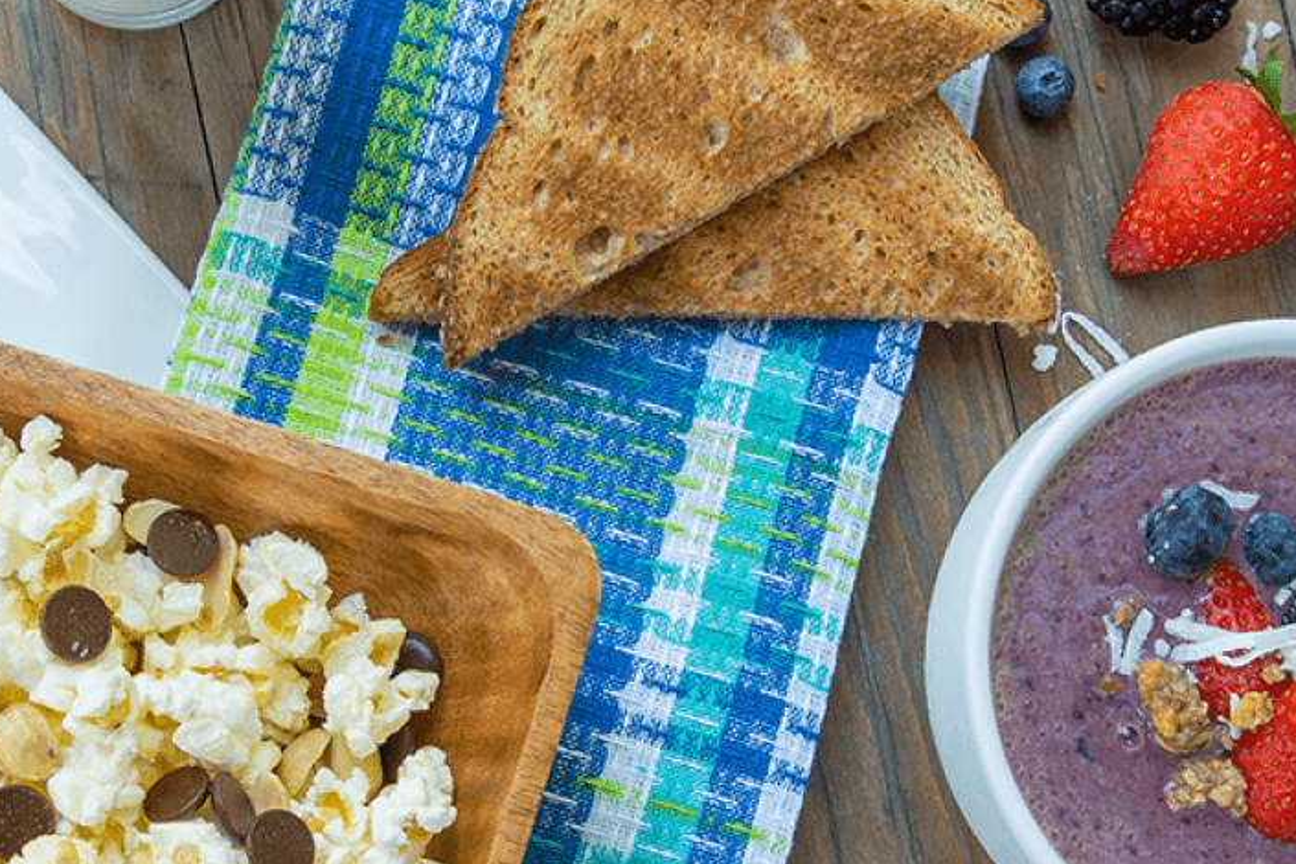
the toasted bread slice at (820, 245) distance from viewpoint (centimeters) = 41.9
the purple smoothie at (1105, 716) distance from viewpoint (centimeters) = 37.1
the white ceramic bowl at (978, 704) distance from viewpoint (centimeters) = 36.4
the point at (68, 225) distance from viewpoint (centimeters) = 42.3
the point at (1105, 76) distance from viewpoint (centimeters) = 43.6
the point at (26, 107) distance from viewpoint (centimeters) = 43.0
